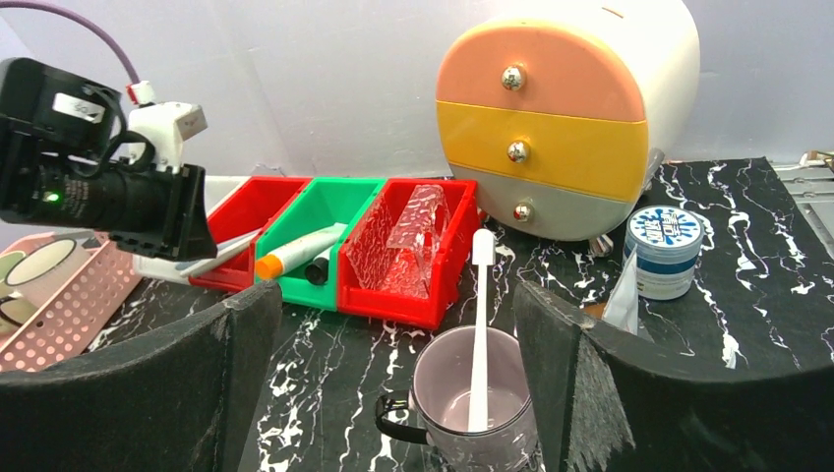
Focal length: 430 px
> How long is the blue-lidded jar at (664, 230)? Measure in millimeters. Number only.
89
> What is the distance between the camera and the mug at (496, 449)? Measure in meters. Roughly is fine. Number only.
0.28
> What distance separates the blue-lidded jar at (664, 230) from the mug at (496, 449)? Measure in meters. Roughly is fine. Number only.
0.25
